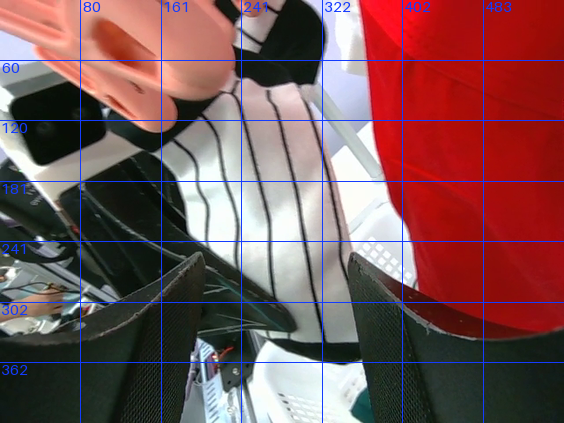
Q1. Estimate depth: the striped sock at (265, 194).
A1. About 14.2 centimetres.

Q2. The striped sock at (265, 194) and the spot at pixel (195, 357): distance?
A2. About 60.7 centimetres.

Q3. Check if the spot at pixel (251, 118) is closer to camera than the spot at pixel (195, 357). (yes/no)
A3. Yes.

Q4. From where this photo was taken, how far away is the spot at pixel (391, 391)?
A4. About 9.3 centimetres.

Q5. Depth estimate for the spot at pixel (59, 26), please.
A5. About 10.8 centimetres.

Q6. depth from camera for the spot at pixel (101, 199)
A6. About 16.7 centimetres.

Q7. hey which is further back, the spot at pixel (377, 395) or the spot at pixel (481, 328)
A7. The spot at pixel (377, 395).

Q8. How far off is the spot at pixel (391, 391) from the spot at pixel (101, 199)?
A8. About 15.0 centimetres.

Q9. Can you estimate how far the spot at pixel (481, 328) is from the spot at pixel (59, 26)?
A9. About 14.4 centimetres.

